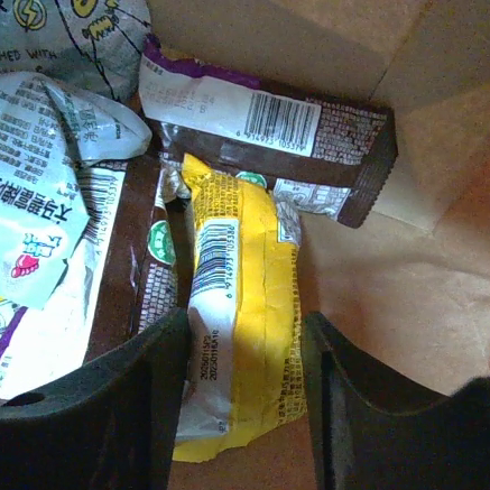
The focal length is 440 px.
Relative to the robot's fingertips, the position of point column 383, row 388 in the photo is lower.
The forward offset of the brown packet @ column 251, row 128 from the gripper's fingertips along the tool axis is 0.084 metres.
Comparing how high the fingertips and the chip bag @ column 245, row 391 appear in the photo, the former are higher.
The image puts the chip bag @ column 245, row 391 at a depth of 0.138 metres.
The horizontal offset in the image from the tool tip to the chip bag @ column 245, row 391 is 0.002 metres left.
